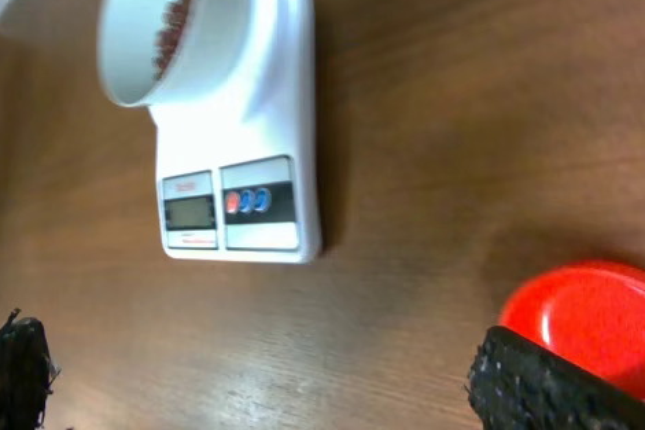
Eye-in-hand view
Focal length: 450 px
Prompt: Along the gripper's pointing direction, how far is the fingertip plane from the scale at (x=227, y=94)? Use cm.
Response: 20.0

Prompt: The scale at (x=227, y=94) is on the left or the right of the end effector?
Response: left

